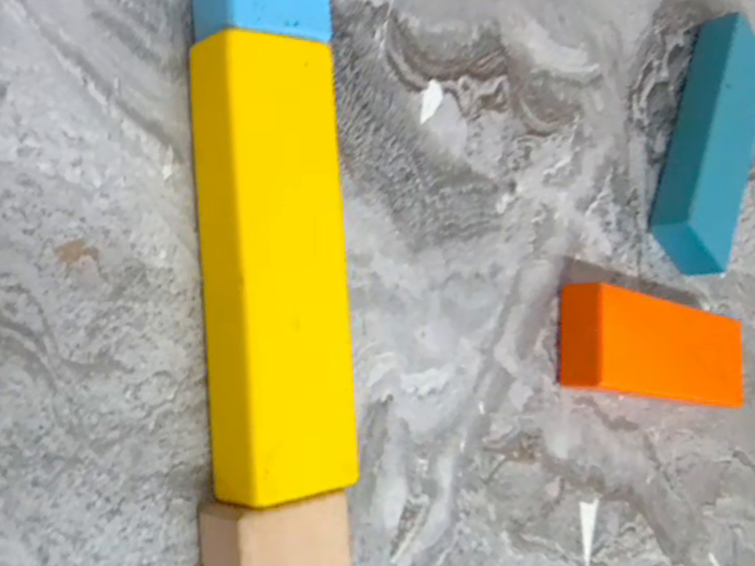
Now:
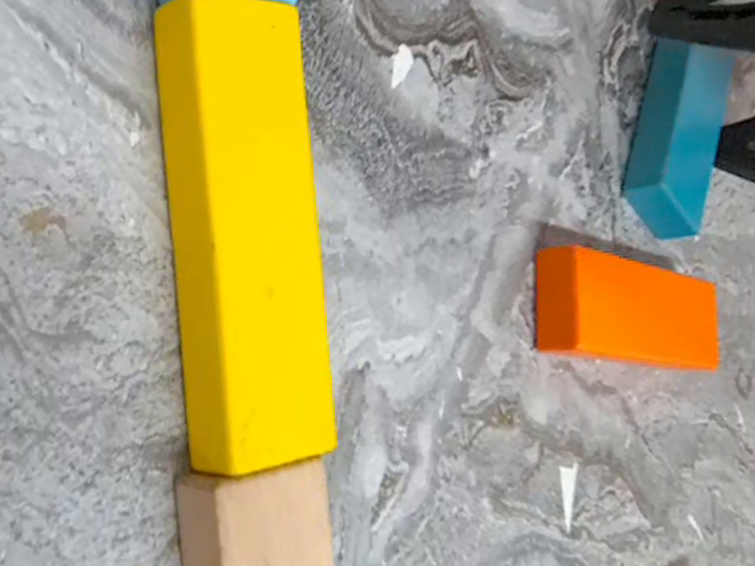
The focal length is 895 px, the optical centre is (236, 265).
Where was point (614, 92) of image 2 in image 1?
[643, 127]
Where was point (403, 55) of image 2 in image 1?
[433, 90]
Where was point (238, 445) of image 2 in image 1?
[262, 476]
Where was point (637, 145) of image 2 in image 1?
[665, 180]
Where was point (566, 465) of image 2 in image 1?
[587, 501]
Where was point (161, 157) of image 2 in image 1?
[193, 190]
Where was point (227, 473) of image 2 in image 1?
[251, 504]
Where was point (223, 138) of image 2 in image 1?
[255, 175]
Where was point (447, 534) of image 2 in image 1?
out of view
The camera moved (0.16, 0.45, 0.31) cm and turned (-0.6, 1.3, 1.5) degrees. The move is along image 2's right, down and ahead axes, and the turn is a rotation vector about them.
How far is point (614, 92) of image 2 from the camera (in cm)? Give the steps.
Same point in image 1: (643, 127)
Lens distortion: small, but non-square pixels can throw off triangulation
Estimated depth ≈ 30.1 cm
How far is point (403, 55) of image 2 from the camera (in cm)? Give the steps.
Same point in image 1: (433, 90)
Lens distortion: small, but non-square pixels can throw off triangulation
Estimated depth ≈ 23.5 cm
